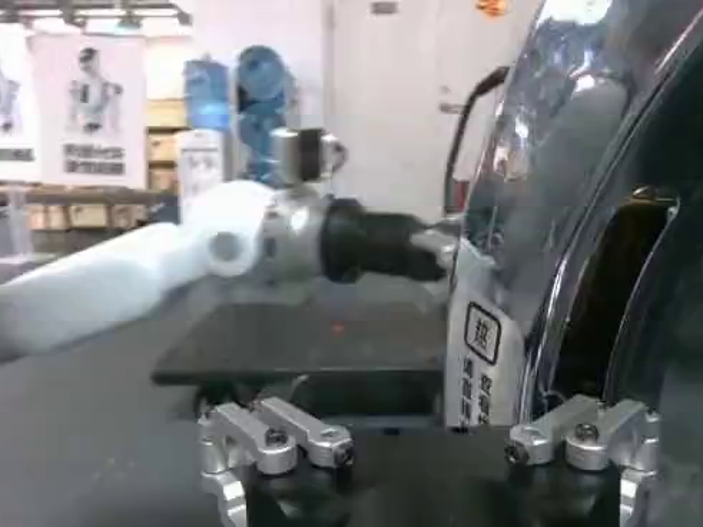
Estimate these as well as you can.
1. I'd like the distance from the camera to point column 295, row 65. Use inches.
Somewhere near 123.7 inches.
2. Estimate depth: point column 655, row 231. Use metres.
0.179 metres.
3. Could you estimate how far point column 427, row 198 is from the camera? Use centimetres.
The camera is 321.8 centimetres from point column 427, row 198.
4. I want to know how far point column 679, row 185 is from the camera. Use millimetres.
I'd say 173 millimetres.
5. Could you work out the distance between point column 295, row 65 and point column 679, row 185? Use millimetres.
I'd say 3258 millimetres.
